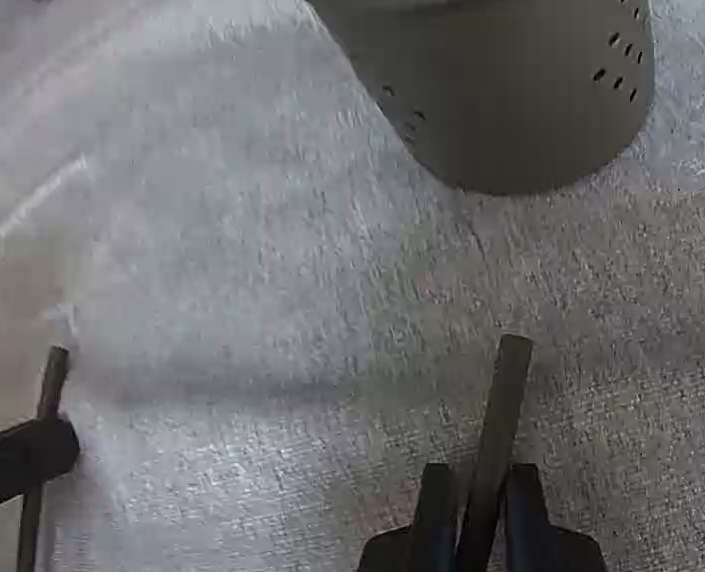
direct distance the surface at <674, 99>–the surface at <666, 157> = 1.9 cm
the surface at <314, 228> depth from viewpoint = 17.6 cm
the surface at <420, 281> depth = 15.3 cm
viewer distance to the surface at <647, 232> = 13.2 cm
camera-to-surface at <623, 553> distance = 10.8 cm
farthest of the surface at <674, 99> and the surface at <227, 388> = The surface at <227, 388>
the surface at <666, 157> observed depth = 13.6 cm
